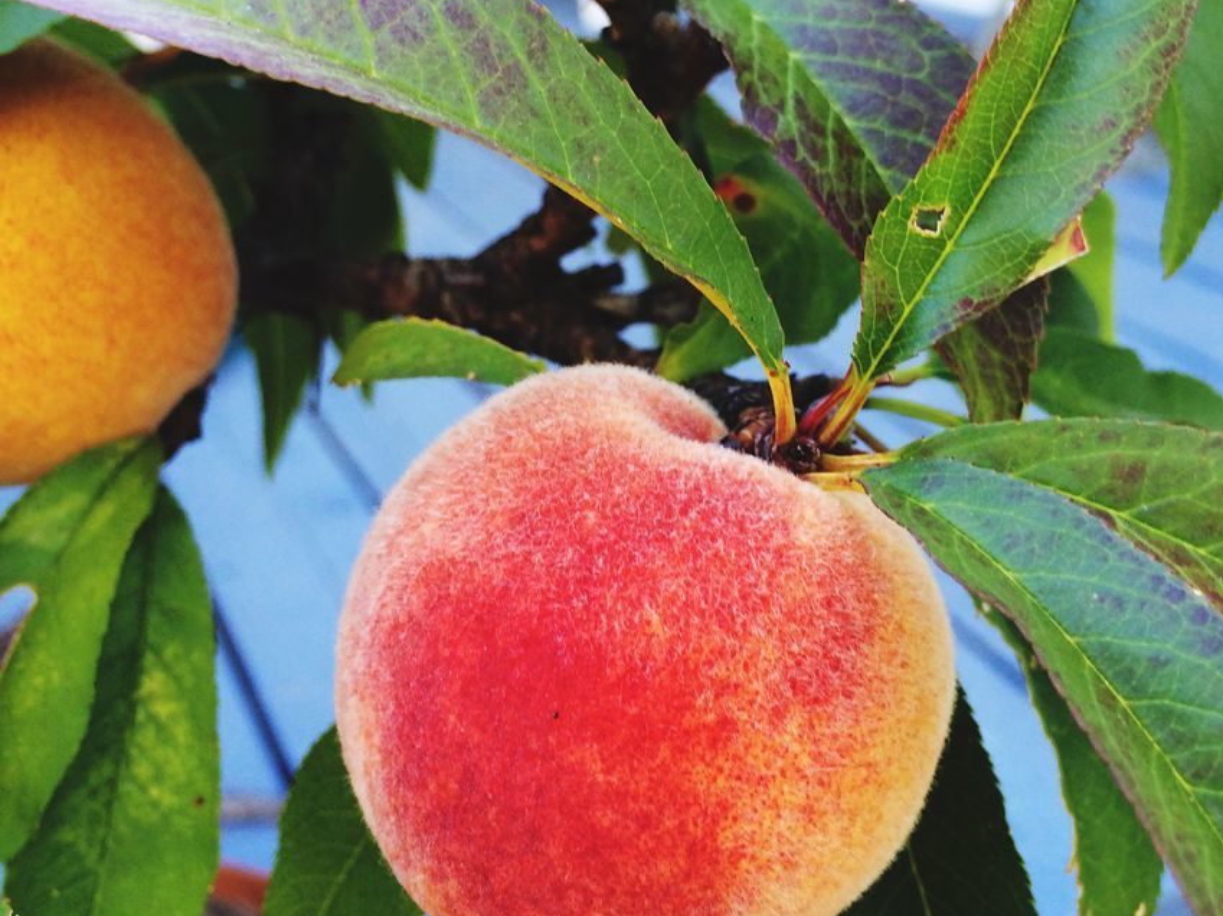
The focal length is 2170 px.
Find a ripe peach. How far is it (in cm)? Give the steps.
Location: (634, 686)
Edge pixels: (381, 514), (889, 857)
Apparent size = sqrt((889 - 381)^2 + (857 - 514)^2) = 613 px
Real size ≈ 6.9 cm
Distance from the camera = focal length * real size / apparent size = 2170 * 6.9 / 613 = 24.4 cm
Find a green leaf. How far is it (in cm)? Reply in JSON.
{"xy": [1062, 12], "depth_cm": 24.2}
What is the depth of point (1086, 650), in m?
0.219
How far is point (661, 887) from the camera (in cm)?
24.0
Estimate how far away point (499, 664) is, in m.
0.239
